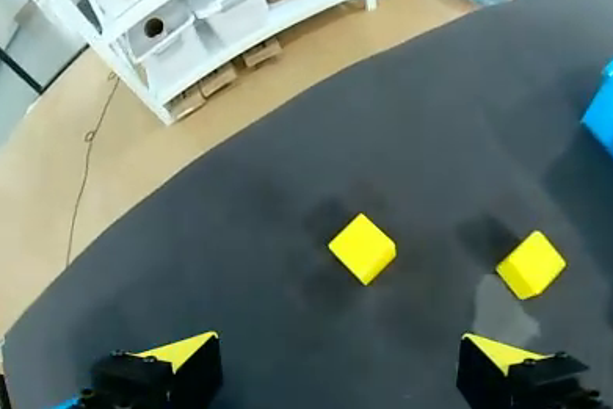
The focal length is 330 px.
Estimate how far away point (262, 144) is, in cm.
27.9
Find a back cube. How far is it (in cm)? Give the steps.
Position in the image: (362, 249)
Edges: (345, 267), (382, 230)
Size in pixels = sqrt((382 - 345)**2 + (267 - 230)**2) = 52 px
True size ~ 3.2 cm
Distance from the camera = focal length * true size / size in pixels = 330 * 3.2 / 52 = 20.3 cm
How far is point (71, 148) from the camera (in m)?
1.412
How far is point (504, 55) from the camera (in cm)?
27.8
